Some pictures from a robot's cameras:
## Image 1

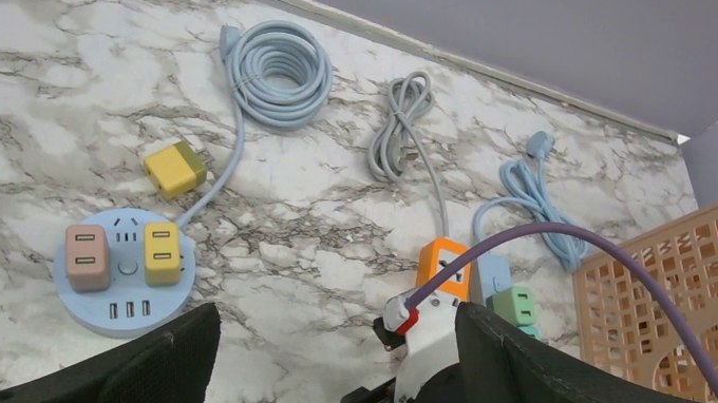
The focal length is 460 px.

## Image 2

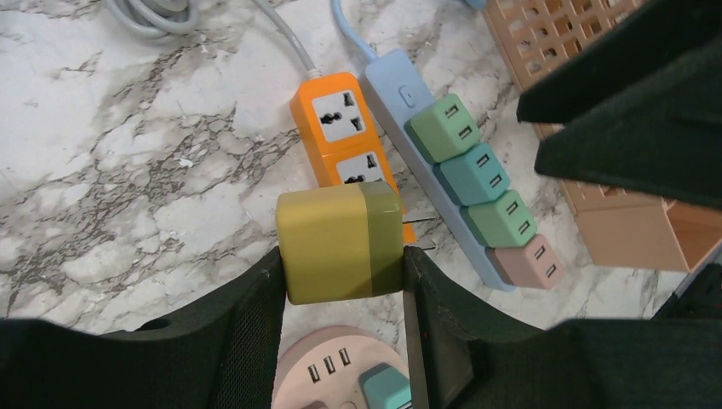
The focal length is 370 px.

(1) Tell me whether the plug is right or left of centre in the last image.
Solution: Right
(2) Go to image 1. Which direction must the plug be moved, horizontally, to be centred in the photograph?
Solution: Right
